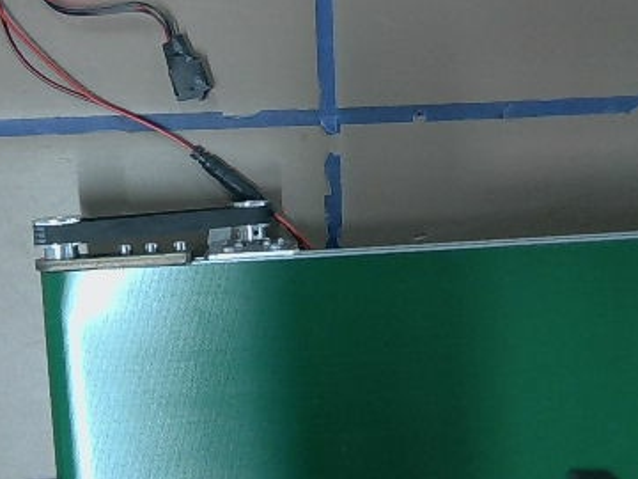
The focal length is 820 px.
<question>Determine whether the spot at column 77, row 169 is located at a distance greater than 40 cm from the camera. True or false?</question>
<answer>True.</answer>
